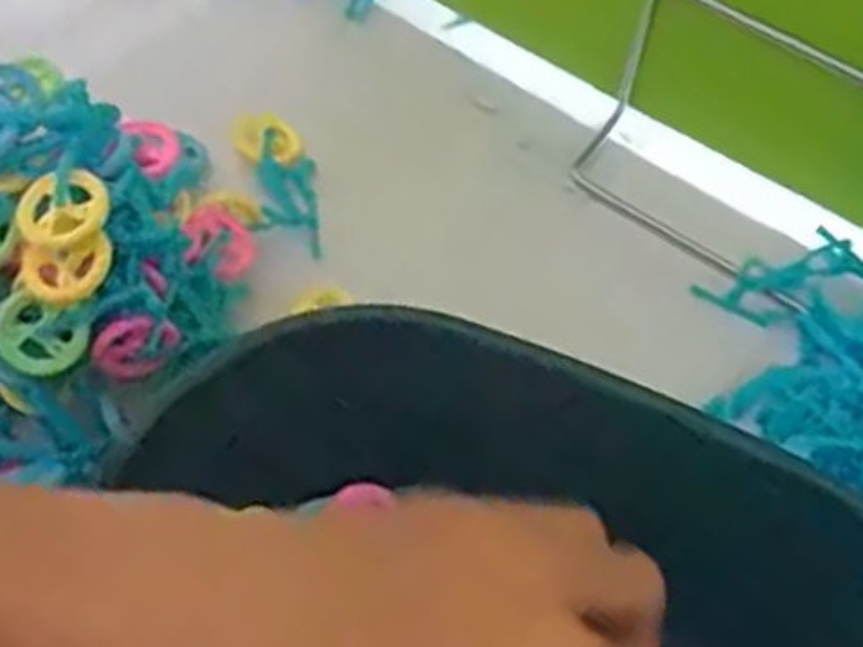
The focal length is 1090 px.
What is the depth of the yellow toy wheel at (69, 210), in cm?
35.7
